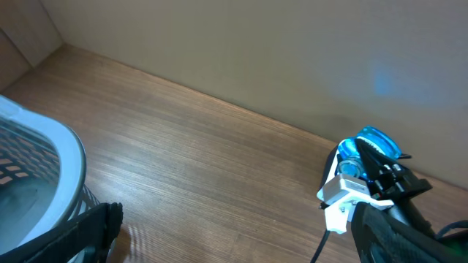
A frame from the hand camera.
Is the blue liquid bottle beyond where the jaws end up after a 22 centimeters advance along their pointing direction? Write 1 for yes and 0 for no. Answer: 1
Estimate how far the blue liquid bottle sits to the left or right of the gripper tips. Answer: 23.4 centimeters right
